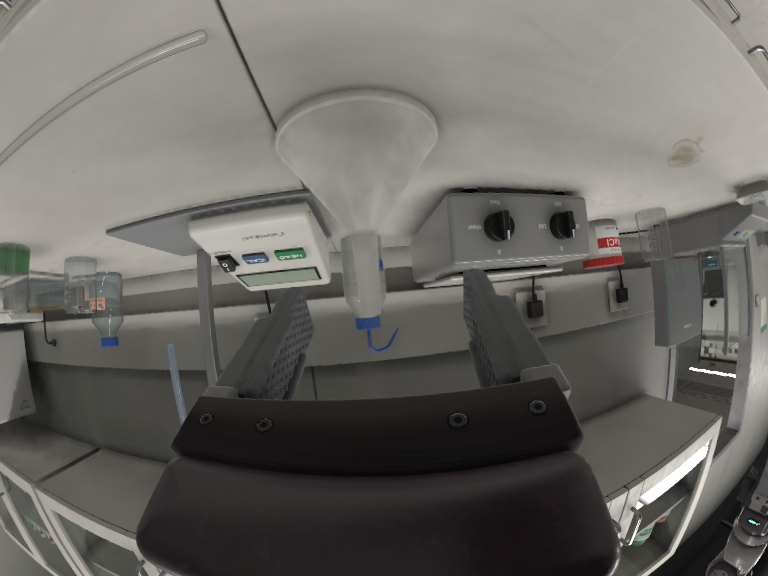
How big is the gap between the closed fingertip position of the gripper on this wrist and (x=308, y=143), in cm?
10.2

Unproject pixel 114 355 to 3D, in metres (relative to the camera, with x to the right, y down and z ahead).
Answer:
(-0.719, 0.180, 0.561)

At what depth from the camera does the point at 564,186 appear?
31.1 cm

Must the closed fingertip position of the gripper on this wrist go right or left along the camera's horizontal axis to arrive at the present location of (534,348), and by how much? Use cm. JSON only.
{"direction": "right", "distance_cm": 4.7}

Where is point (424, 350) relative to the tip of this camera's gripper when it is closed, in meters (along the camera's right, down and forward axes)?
(0.085, 0.124, 0.465)

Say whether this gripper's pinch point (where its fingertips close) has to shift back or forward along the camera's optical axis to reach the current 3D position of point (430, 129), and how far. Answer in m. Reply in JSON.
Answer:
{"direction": "forward", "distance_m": 0.021}

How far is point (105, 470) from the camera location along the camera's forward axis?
0.48 meters

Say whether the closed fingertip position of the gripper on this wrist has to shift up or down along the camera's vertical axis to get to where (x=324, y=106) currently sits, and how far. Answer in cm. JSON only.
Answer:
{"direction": "up", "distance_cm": 10.7}

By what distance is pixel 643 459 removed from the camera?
16.50 inches

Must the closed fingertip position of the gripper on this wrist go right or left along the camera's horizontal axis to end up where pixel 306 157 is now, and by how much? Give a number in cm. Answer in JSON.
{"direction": "left", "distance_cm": 4.7}

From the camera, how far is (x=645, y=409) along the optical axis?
0.63 meters

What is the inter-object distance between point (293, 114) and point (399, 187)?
8.0 cm

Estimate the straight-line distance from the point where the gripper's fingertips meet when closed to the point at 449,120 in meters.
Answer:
0.13

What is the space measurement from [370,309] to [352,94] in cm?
12.7

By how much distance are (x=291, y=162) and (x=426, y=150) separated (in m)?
0.09

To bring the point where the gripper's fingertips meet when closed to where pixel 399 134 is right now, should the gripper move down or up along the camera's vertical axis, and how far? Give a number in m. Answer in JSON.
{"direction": "up", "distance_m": 0.096}

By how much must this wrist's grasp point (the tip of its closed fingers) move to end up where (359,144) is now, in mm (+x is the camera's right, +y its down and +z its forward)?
(-14, -88, 2)

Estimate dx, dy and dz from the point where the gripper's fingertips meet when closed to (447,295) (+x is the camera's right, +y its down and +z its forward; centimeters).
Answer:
(13.4, 0.9, 47.4)

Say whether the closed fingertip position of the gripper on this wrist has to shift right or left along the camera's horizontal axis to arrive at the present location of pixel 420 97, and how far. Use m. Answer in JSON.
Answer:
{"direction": "right", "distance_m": 0.021}

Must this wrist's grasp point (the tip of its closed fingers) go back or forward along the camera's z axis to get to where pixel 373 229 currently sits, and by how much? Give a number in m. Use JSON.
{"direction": "forward", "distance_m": 0.034}
